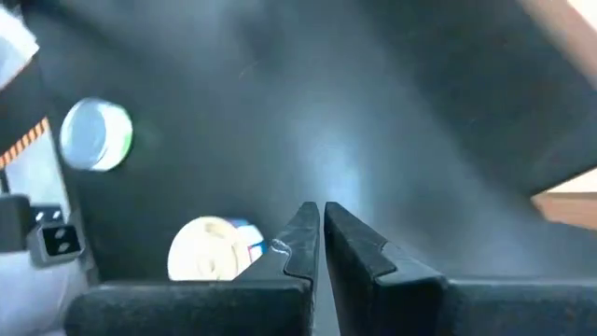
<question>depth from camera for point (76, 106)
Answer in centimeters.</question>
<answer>The depth of point (76, 106) is 37.8 cm.</answer>
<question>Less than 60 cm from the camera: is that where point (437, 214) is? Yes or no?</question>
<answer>Yes</answer>
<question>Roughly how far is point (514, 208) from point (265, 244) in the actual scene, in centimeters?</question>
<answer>Measured in 3D, the distance from point (514, 208) to point (265, 244) is 22.2 cm.</answer>
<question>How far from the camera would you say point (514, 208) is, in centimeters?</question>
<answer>Point (514, 208) has a depth from the camera of 23.8 cm.</answer>
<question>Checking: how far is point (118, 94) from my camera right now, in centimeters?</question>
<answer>Along the camera's viewing axis, point (118, 94) is 40.4 cm out.</answer>
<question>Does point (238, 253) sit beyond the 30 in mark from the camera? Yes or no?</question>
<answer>No</answer>
